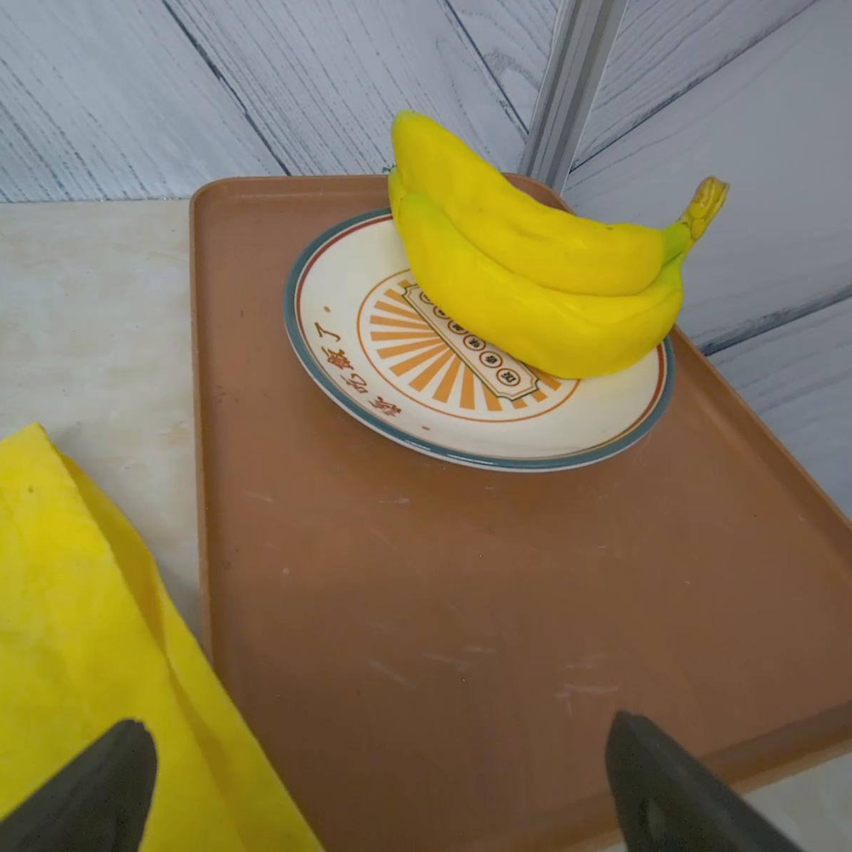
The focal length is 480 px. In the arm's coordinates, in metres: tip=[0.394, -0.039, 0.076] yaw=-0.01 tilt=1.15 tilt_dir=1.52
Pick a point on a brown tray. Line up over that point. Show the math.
Brown tray: at (523, 590)
Going straight down, the gripper lands at: (384, 767)
Offset right in the picture ≈ 0.052 m
Offset up in the picture ≈ 0.054 m
Picture right, in the arm's axes = (cos(yaw), sin(yaw)) = (cos(-0.01), sin(-0.01)) = (1.000, -0.010)
Picture up, in the arm's axes = (-sin(yaw), cos(yaw)) = (0.010, 1.000)
Move = offset right × picture right + offset up × picture up = 0.052 × (1.000, -0.010) + 0.054 × (0.010, 1.000) = (0.053, 0.053) m
Target = tip + move = (0.394, -0.039) + (0.053, 0.053) = (0.447, 0.014) m
Length of the move = √(0.053² + 0.053²) = 0.075 m
Lined up already (within 0.02 m)? 0.075 ≥ 0.02, so no
